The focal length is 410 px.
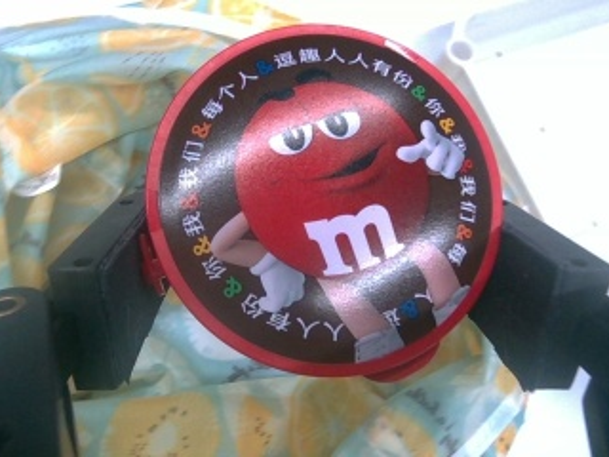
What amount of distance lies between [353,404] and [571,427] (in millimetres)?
125

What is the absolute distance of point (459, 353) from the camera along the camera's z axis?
0.178 metres

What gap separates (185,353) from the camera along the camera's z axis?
0.639 feet

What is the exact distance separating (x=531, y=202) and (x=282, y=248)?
18.3 centimetres

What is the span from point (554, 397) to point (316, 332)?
221mm

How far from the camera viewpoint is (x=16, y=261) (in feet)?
0.499

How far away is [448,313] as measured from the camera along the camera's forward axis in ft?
0.225

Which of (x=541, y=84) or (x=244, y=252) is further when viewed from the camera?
(x=541, y=84)

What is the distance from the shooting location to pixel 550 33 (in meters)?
0.279

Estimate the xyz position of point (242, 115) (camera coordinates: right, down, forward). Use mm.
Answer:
(-11, -19, 69)

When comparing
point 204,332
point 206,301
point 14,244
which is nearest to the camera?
point 206,301

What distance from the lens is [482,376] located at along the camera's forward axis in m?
0.159

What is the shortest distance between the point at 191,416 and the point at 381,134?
14.5 centimetres

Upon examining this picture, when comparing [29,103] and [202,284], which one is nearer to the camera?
[202,284]

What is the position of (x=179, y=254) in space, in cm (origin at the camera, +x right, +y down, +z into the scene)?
(-2.0, 0.4, 6.4)

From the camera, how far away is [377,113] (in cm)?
7.3

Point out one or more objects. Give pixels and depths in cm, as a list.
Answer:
- round red tin (324, 195): 6.8 cm

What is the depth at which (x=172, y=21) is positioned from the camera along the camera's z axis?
187 millimetres
